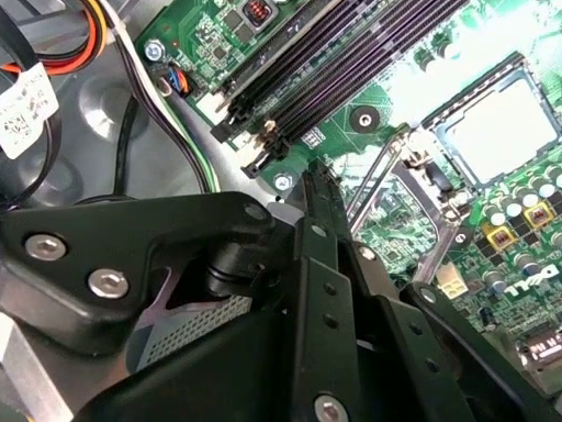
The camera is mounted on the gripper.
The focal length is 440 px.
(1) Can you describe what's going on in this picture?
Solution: A black mechanical gripper reaches in over the inside of a computer, with a circuit board and a metal case beneath it. Long dark memory slots run along the board near the top, and a shiny square processor sits in an open socket on the right. Bundles of coloured wires and a white label are on the left.
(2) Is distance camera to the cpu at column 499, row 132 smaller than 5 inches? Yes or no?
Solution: no
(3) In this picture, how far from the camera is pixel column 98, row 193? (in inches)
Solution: 8.4 inches
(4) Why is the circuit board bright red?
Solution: It's actually green, not red.
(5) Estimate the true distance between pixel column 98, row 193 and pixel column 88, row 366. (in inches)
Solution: 6.2 inches
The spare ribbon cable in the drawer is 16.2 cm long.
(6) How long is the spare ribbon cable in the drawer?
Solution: The spare ribbon cable is 16.2 cm long.
